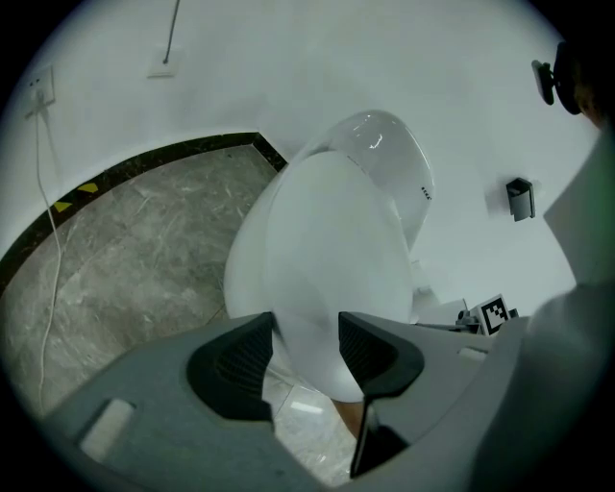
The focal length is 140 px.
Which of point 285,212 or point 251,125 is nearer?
point 285,212

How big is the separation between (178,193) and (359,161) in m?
0.658

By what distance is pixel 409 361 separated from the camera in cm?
3.6

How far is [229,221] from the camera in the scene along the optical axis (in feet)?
1.803

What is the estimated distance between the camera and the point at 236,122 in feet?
1.924

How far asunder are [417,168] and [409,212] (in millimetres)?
141

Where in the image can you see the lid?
(327, 251)

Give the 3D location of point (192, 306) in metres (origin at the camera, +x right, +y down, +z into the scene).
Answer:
(-0.361, 0.193, 0.358)

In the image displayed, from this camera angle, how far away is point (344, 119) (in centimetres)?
26.9

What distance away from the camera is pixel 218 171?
59.5 cm

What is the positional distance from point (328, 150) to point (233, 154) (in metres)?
0.701

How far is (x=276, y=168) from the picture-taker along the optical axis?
0.867 m

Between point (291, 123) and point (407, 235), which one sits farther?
point (291, 123)

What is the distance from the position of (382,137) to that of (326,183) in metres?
0.317

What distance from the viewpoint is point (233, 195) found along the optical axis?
0.609 metres

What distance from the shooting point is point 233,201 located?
595mm

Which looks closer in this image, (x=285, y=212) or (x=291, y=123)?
(x=285, y=212)

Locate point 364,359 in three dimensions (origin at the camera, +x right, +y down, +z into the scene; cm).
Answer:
(3.1, 6.5, 6.5)
